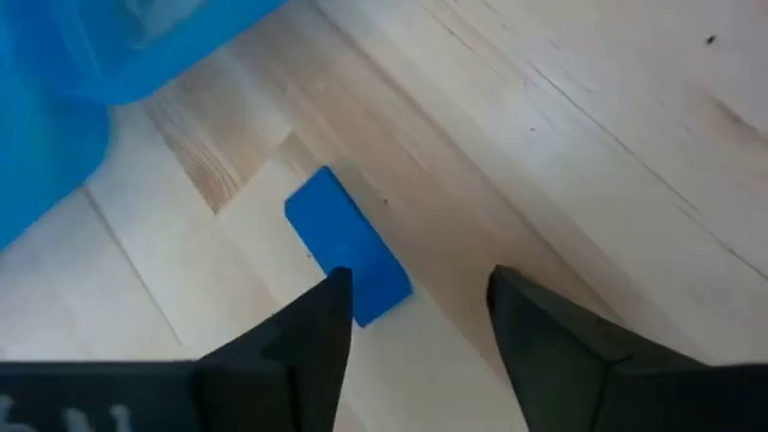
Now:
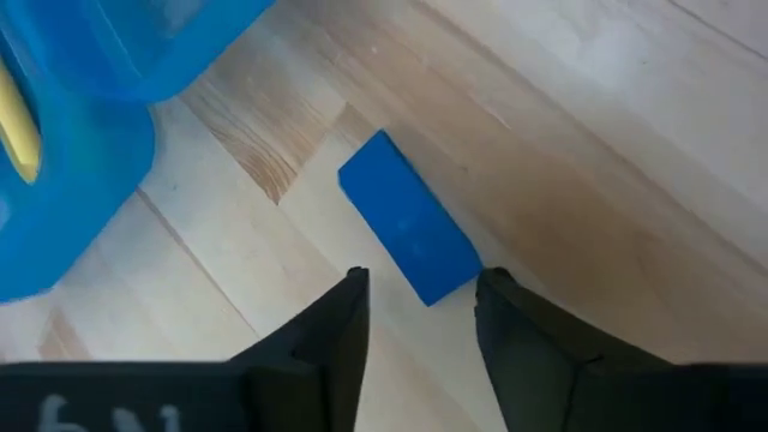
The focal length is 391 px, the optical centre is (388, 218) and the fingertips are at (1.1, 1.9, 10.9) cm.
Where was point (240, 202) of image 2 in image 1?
[181, 209]
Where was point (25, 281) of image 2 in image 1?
out of view
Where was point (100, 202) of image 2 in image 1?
[42, 194]
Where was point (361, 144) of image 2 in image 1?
[306, 176]
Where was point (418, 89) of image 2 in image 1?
[355, 129]
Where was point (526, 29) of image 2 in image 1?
[446, 91]
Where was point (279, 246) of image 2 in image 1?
[213, 255]
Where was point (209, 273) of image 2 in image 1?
[140, 275]
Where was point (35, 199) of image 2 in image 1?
out of view
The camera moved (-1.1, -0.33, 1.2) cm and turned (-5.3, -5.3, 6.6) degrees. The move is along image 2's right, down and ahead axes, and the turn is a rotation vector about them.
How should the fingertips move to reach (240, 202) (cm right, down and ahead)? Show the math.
In image 1: (181, 209)
Lens distortion: small, but the parallax is too slight for a reliable depth
Depth ~ 13.4 cm
Right of the camera = (x - centre x) * depth / focal length = (240 - 388) * 13.4 / 391 = -5.1 cm
Down from the camera = (y - centre y) * depth / focal length = (202 - 218) * 13.4 / 391 = -0.5 cm
From the fingertips = (right, down, depth) - fingertips = (-5.1, -0.5, 13.4) - (1.1, 1.9, 10.9) = (-6.2, -2.4, 2.5) cm
If I closed now, would that point be between the fingertips? no
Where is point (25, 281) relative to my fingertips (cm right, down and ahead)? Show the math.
In image 1: out of view, so can't triangulate
Depth ~ 15.9 cm
Right of the camera = (x - centre x) * depth / focal length = (25 - 388) * 15.9 / 391 = -14.8 cm
Down from the camera = (y - centre y) * depth / focal length = (281 - 218) * 15.9 / 391 = 2.6 cm
From the fingertips = (right, down, depth) - fingertips = (-14.8, 2.6, 15.9) - (1.1, 1.9, 10.9) = (-15.9, 0.7, 5.0) cm
If I closed now, would that point be between the fingertips? no
